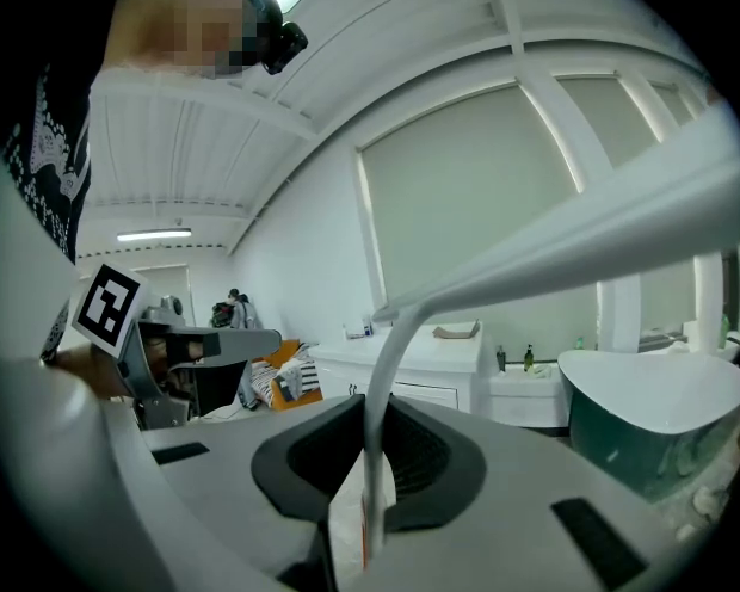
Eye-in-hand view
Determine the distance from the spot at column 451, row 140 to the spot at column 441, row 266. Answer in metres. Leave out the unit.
1.00

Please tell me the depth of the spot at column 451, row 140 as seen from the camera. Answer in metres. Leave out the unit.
1.06

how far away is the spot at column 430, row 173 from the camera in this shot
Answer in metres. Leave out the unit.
1.20

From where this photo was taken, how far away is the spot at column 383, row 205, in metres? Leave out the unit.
1.47

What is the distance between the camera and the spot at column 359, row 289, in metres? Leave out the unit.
1.48

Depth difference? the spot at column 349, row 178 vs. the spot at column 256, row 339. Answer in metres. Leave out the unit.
1.31

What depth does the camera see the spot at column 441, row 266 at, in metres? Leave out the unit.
1.25

